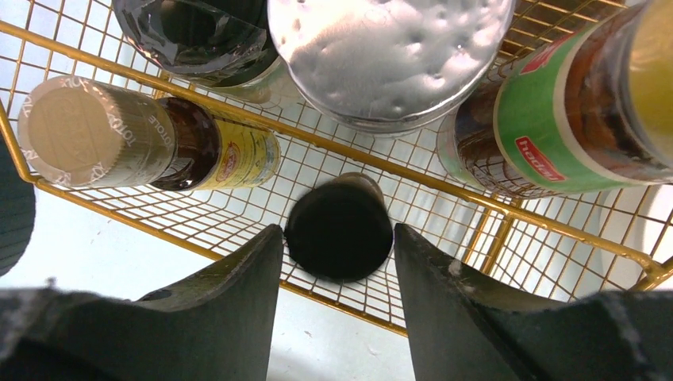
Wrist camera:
lateral delta fingertips to the sauce bottle at x=559, y=130
I need it in millimetres. Tell me briefly. Just about 46 millimetres to the right.
How far from the tips of my gripper is the small jar at x=204, y=39? I need it in millimetres. Tell me briefly. Around 90 millimetres to the small jar at x=204, y=39.
Fingertips: closer than 200 millimetres to the silver-lidded container at x=389, y=59? (Y/N) Y
